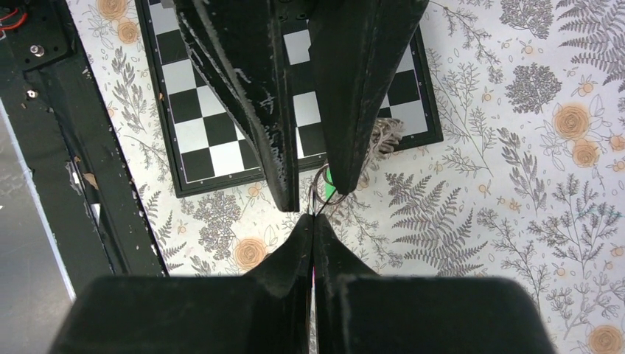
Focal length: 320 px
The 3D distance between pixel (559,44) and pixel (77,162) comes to 60.5 cm.
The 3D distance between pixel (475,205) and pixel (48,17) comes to 57.1 cm.
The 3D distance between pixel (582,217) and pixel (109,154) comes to 58.0 cm.
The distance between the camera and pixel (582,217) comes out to 37.0 cm.
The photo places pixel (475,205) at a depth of 37.7 cm.
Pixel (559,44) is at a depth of 36.7 cm.
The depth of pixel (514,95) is 37.1 cm.
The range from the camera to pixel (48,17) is 39.2 cm.
